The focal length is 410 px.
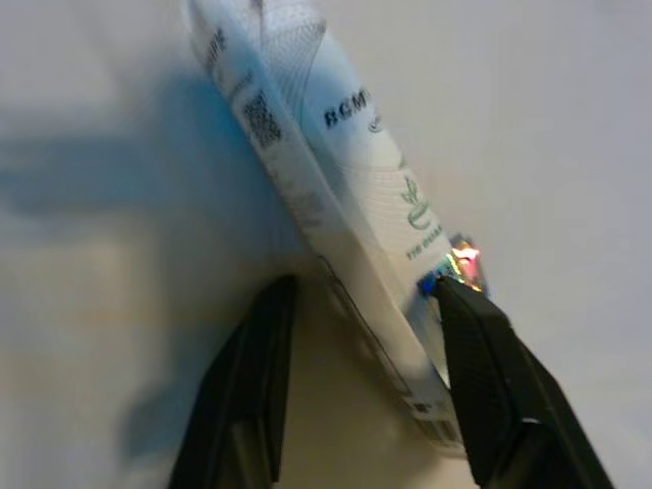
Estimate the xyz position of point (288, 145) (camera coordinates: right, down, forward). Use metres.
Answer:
(-0.007, -0.019, 0.081)

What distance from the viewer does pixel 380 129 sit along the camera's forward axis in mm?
93

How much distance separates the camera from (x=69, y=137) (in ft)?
0.27

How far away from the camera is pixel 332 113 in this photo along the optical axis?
0.275ft

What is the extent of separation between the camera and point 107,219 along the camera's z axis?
8.5 cm

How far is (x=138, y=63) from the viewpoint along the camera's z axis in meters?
0.08

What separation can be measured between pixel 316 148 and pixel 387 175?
0.065 ft

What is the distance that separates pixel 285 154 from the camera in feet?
0.27

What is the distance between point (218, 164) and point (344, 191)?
1.19 inches

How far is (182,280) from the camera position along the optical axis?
89mm

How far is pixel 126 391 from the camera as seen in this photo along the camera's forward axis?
3.45 inches

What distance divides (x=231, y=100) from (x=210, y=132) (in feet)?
0.03

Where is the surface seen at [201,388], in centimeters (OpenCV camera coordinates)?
(-1.8, 2.2, 6.2)

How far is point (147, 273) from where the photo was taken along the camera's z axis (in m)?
0.09

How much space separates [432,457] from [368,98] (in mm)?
81

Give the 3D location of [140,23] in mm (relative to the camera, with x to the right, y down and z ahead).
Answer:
(-37, -44, 83)

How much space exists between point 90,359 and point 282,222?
0.160 feet

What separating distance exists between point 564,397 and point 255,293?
2.48 inches
